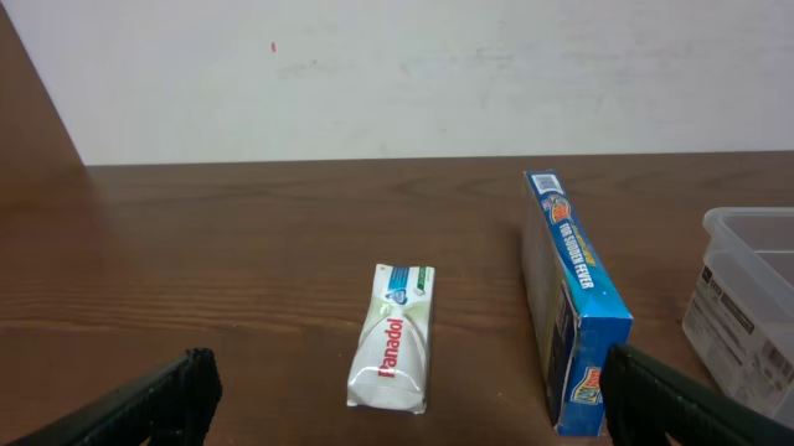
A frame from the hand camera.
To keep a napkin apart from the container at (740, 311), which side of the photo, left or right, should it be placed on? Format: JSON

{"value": "left"}

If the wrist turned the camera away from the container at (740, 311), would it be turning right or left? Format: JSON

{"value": "left"}

